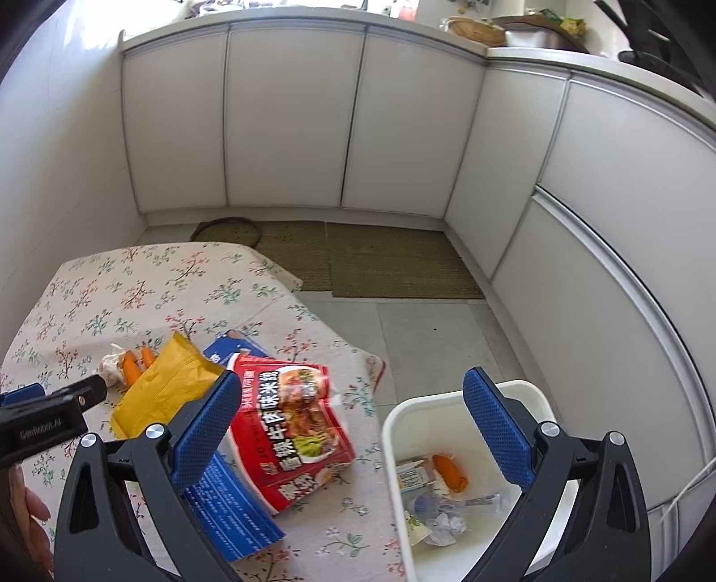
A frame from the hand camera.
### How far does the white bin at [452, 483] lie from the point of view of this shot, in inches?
Approximately 14.9 in.

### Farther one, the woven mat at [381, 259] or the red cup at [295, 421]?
The woven mat.

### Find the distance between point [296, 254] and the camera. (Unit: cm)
Approximately 83.9 cm.

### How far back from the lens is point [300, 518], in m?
Approximately 0.166 m.

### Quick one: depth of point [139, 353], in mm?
Approximately 243 mm.

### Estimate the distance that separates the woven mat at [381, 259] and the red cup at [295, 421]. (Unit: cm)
Approximately 73.2 cm.

